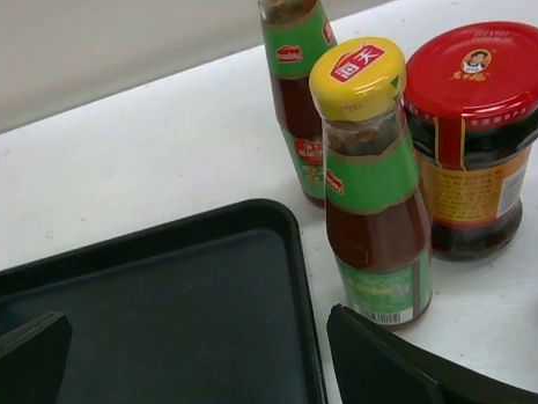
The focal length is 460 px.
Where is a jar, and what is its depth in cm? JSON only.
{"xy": [481, 79], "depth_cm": 20.6}
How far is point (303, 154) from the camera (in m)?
0.315
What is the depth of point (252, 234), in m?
0.380
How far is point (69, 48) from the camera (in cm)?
56.4
